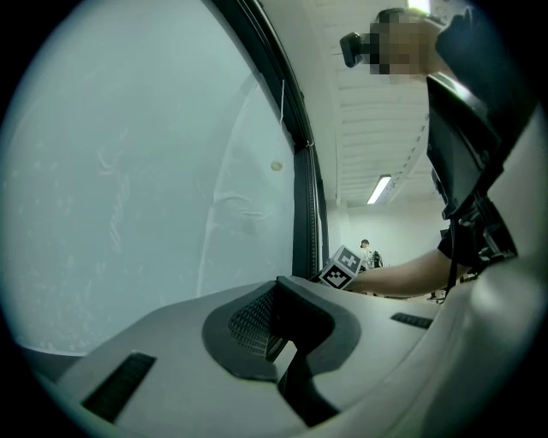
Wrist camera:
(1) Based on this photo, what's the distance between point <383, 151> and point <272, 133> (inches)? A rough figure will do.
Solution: 97 in.
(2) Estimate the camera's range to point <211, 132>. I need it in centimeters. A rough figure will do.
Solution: 16 cm.
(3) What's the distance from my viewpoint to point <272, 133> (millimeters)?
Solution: 386 mm.
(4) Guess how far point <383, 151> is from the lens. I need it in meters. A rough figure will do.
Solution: 1.70 m.
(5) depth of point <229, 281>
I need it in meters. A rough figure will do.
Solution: 0.18 m.
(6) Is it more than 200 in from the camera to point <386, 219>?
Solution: No.
